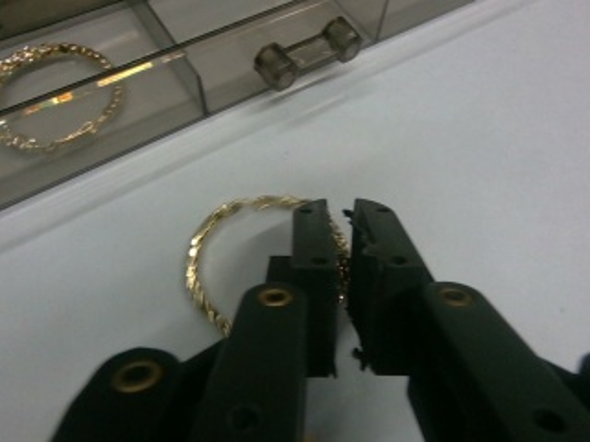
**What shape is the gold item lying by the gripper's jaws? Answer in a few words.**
A round ring

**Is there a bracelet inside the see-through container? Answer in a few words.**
Yes, there is.

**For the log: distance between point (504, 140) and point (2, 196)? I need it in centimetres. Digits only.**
15.8

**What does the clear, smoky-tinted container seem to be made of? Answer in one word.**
Plastic

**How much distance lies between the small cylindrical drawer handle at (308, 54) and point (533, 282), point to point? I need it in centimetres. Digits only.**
9.8

